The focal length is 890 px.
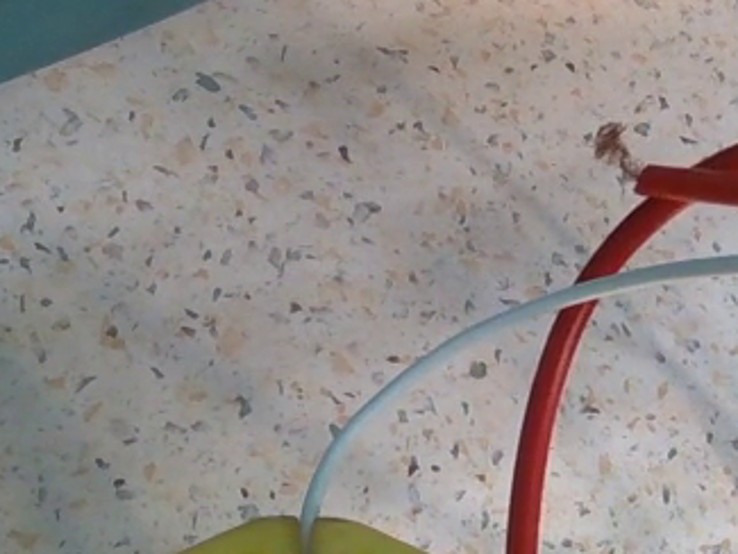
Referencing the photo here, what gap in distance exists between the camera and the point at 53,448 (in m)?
0.14

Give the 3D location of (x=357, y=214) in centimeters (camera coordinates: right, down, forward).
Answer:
(-0.2, -1.2, 16.8)

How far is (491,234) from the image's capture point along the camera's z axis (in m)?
0.18

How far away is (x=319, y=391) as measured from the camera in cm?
15.6

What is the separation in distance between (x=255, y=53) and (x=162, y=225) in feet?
0.13

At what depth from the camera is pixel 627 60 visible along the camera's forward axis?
0.667 feet

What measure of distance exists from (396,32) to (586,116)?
0.05 m

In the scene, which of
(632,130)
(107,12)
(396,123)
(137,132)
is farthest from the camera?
(632,130)

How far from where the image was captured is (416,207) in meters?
0.17

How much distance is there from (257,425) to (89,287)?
0.121 feet

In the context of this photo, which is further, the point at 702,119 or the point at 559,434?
the point at 702,119

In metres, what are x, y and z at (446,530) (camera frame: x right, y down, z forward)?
(0.013, 0.044, 0.158)

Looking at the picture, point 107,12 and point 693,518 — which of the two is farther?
point 693,518

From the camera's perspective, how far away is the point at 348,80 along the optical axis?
0.17 metres

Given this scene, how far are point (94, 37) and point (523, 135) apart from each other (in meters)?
0.09

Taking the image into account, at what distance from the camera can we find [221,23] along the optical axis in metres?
0.17

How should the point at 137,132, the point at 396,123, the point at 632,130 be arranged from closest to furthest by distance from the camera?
1. the point at 137,132
2. the point at 396,123
3. the point at 632,130

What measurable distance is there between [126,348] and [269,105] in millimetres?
54

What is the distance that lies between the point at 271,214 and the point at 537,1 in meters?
0.08

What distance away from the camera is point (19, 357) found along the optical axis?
139 mm

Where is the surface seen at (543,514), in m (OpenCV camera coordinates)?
(0.032, 0.043, 0.166)

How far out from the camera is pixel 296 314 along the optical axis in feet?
0.52

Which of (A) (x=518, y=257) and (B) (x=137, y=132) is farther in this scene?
(A) (x=518, y=257)
